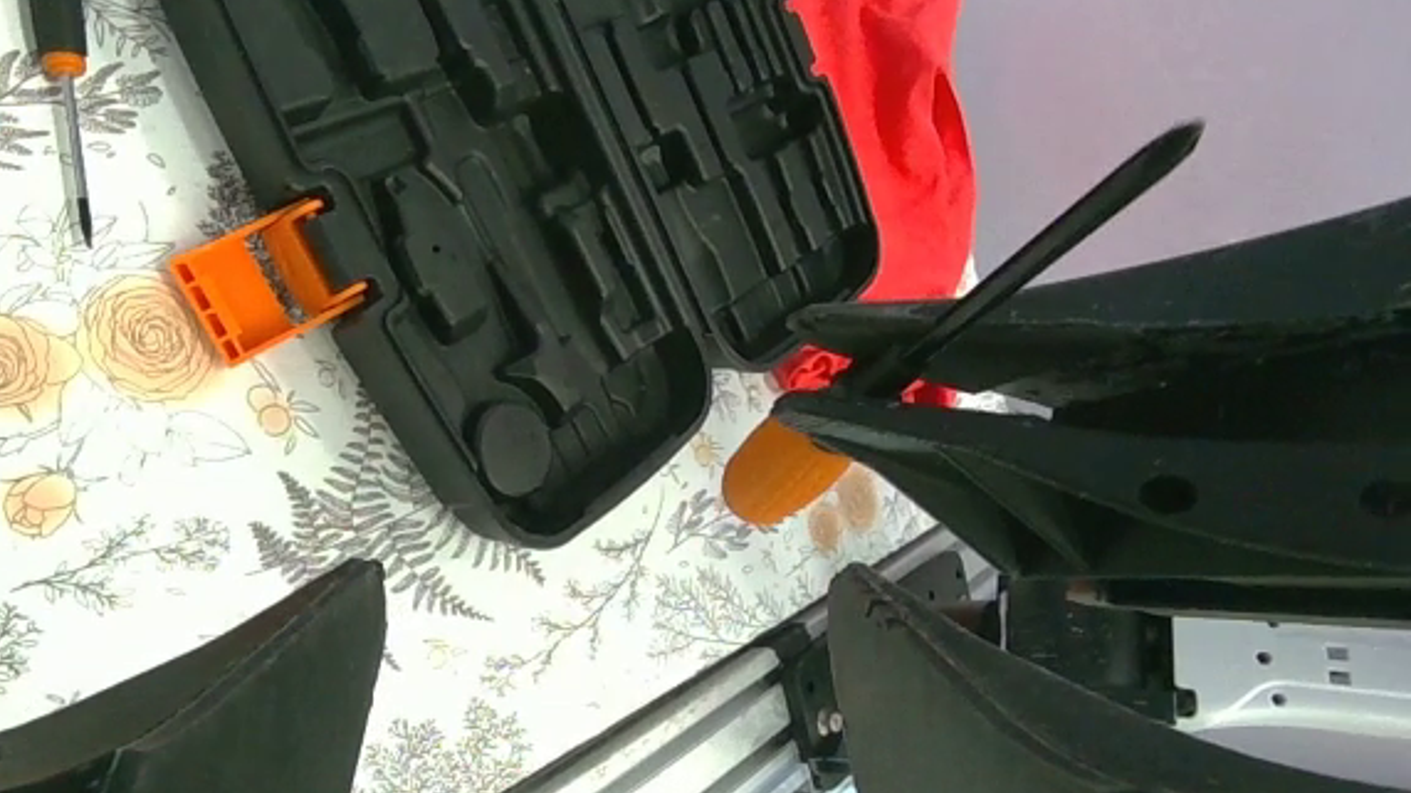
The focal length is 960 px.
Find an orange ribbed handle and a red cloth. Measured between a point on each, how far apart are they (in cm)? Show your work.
Orange ribbed handle: pixel (777, 475), depth ≈ 26.6 cm
Red cloth: pixel (876, 6), depth ≈ 57.0 cm
Difference across the image ≈ 29.8 cm
Depth difference = 57.0 - 26.6 = 30.4 cm
Total distance = sqrt(difference across the image^2 + depth difference^2) = sqrt(29.8^2 + 30.4^2) = 42.6 cm
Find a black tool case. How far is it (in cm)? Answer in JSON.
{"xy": [557, 119], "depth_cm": 39.0}
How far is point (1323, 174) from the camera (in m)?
0.610
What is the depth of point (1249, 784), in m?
0.067
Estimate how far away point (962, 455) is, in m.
0.200
